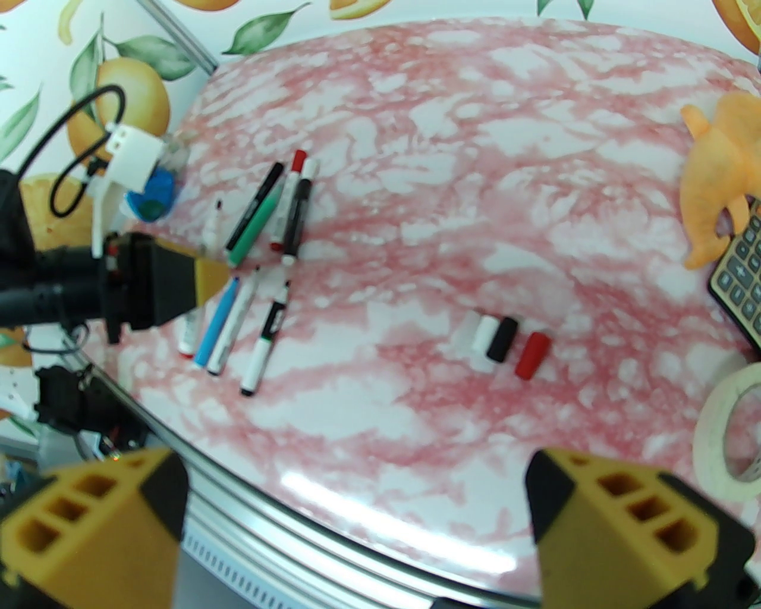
Question: Suppose you drive the end effector forward by 9 centimetres. Would you still come up short of the red cap @ (537, 345)? Reply YES or NO.
Answer: YES

Question: What lateral correction lines the TCP up with the red cap @ (537, 345)? Say it as you would aloud.
Answer: Fourteen centimetres to the right

